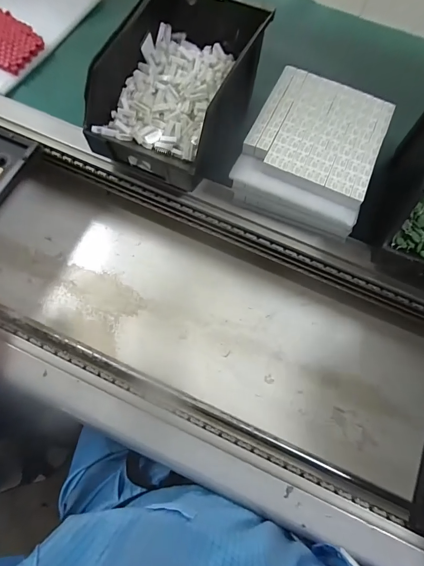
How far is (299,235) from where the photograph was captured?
0.419 metres

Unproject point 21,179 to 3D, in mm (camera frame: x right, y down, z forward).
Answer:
(-313, -170, 519)

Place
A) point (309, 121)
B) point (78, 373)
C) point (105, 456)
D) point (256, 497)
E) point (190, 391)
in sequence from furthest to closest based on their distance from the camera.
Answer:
point (105, 456)
point (190, 391)
point (309, 121)
point (78, 373)
point (256, 497)

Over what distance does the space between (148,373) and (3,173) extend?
34.0cm

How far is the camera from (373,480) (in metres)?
0.420

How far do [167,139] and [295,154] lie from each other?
0.535ft

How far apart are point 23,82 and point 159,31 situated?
22.3cm

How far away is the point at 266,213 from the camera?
1.388 ft

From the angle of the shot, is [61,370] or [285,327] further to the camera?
[285,327]

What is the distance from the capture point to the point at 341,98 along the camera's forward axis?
16.20 inches

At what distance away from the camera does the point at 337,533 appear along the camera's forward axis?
31.1 cm

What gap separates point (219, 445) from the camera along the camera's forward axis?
1.089ft

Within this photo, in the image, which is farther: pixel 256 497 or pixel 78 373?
pixel 78 373

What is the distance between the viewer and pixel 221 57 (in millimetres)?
426

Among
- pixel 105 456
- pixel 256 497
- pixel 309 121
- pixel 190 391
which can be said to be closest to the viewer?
pixel 256 497

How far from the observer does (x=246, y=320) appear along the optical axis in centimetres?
48.9

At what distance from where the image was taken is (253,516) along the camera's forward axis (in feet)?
1.015

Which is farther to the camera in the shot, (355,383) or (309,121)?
(355,383)

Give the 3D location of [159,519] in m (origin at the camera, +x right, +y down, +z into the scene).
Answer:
(-0.038, 0.171, 0.229)

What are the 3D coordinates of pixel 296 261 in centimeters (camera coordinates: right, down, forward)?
(11.6, -2.9, 43.1)

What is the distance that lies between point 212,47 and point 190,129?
0.417 ft

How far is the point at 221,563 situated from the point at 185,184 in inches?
13.96

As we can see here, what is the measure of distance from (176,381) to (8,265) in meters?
0.324
